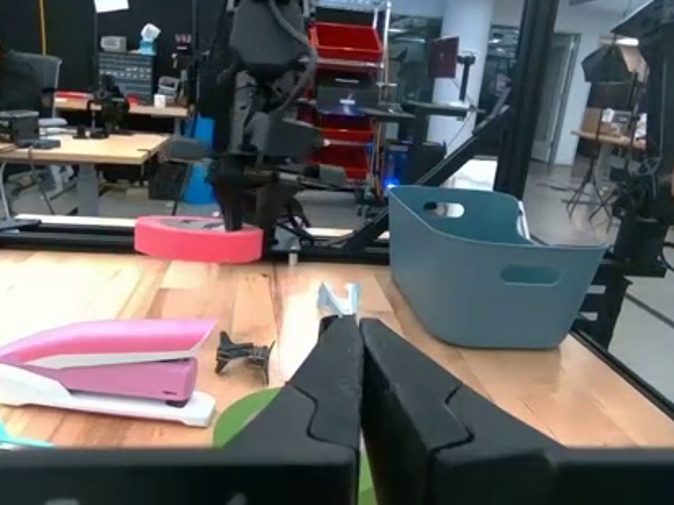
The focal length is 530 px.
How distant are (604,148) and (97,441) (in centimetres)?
496.7

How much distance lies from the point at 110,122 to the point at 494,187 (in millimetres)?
2285

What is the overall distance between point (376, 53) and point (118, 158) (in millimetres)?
2868

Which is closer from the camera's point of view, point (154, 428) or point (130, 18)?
point (154, 428)

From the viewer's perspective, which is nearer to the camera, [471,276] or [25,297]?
[471,276]

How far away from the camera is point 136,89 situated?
444.6 centimetres

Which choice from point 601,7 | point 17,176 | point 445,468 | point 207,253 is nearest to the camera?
point 445,468

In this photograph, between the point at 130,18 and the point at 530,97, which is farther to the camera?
the point at 130,18

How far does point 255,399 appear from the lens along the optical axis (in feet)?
1.30

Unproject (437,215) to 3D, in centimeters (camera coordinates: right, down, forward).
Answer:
(14.0, -5.2, 75.7)

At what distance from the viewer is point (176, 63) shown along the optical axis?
445.1cm

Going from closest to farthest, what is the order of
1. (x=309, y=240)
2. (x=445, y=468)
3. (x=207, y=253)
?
(x=445, y=468) < (x=207, y=253) < (x=309, y=240)

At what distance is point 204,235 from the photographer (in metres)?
0.50

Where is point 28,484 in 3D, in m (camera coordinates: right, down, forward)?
(-0.020, 0.015, 0.033)

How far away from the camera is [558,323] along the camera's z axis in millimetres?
551

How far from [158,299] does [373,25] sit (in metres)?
4.24

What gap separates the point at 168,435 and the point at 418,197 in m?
0.48

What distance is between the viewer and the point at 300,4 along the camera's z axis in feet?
1.62

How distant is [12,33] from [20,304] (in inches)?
191.74

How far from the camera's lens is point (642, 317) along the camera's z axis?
9.812 feet

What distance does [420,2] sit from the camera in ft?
14.61

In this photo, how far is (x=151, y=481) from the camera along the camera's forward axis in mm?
34

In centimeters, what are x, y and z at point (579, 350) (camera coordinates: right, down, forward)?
(25.8, 10.4, 57.4)
